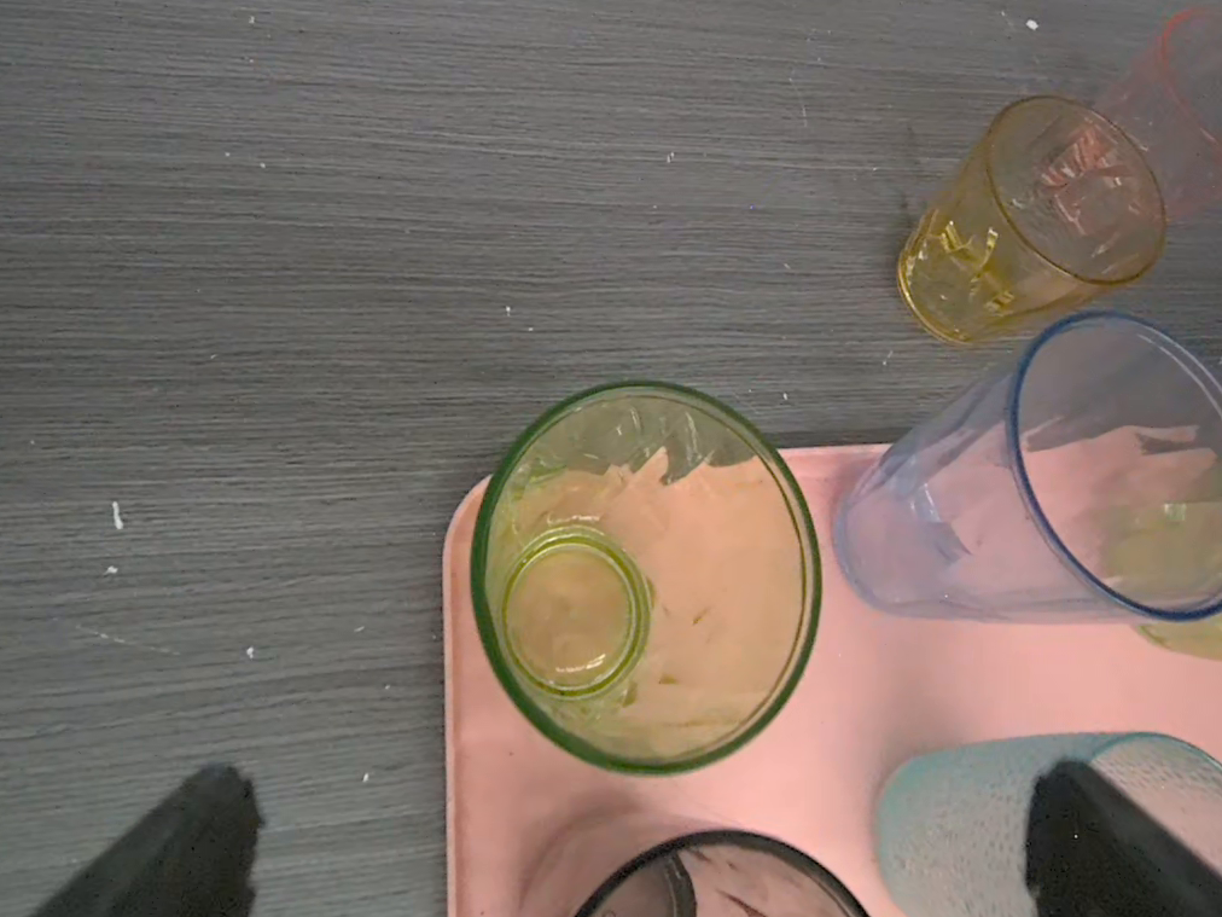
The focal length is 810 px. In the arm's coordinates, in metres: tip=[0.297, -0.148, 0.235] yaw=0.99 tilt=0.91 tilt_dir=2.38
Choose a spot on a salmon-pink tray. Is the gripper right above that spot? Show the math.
Salmon-pink tray: at (908, 689)
Going straight down, the gripper lands at: (491, 768)
Offset right in the picture ≈ 0.169 m
Offset up in the picture ≈ 0.026 m
Picture right, in the arm's axes = (cos(yaw), sin(yaw)) = (cos(0.99), sin(0.99)) = (0.549, 0.836)
Picture up, in the arm's axes = (-sin(yaw), cos(yaw)) = (-0.836, 0.549)
Move = offset right × picture right + offset up × picture up = 0.169 × (0.549, 0.836) + 0.026 × (-0.836, 0.549) = (0.071, 0.156) m
Target = tip + move = (0.297, -0.148) + (0.071, 0.156) = (0.368, 0.008) m
Length of the move = √(0.071² + 0.156²) = 0.171 m
Lined up (within 0.02 m)? 0.171 ≥ 0.02, so no
